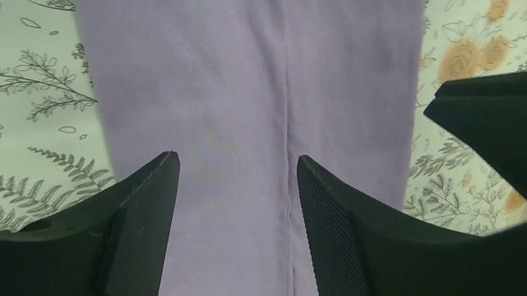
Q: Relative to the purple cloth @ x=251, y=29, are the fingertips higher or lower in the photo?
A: lower
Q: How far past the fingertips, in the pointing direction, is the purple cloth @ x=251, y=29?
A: 9.2 cm
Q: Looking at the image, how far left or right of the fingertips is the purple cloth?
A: right 0.9 cm
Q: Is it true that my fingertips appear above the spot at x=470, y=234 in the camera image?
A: yes
